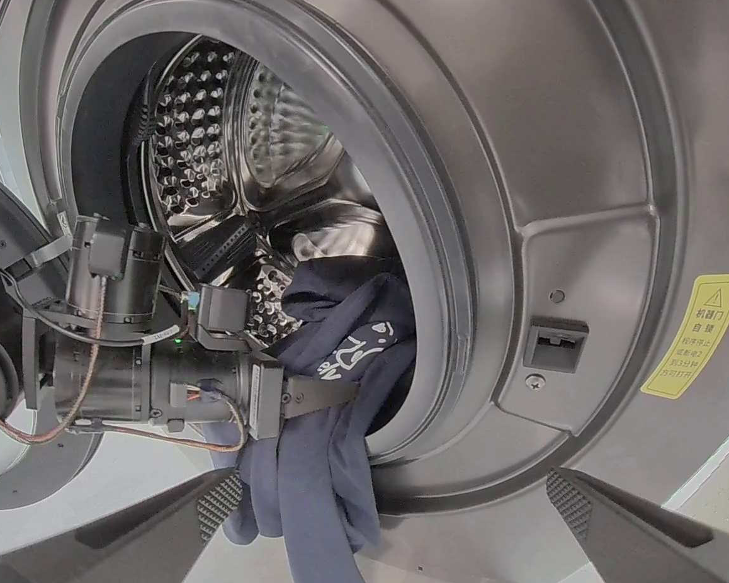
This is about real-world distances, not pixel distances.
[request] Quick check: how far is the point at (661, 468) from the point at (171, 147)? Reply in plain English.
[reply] Straight-line distance, the point at (661, 468) to the point at (171, 147): 57.6 cm.
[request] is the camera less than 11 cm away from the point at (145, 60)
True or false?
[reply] false
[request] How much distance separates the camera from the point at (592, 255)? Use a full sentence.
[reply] The estimated depth of the point at (592, 255) from the camera is 9.1 cm.
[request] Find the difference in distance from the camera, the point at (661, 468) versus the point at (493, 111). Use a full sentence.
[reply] The depth gap between the point at (493, 111) and the farther point at (661, 468) is 2.6 cm.
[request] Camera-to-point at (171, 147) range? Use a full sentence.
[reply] The z-distance from the camera to the point at (171, 147) is 39.5 cm.
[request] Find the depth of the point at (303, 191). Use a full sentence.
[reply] Seen from the camera, the point at (303, 191) lies at a depth of 46.2 cm.
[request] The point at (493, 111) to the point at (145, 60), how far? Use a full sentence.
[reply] From the point at (493, 111) to the point at (145, 60) it is 21.5 cm.
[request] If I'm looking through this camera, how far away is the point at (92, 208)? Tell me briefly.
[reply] The point at (92, 208) sits 21.4 cm from the camera.
